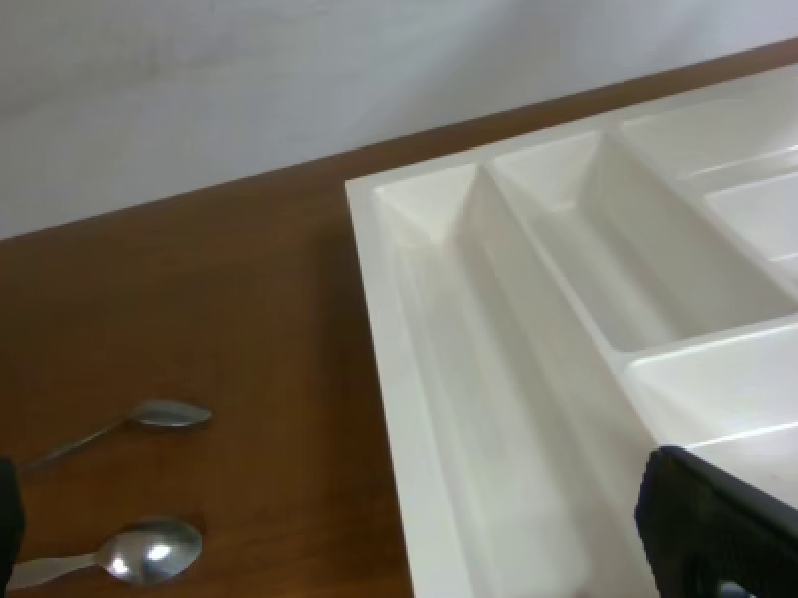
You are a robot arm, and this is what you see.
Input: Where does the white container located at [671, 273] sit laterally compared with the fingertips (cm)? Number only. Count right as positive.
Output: 18.3
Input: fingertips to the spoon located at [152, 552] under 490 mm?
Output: Yes.
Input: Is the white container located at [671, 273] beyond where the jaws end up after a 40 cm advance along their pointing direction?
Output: No.
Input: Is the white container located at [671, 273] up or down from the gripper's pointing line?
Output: down
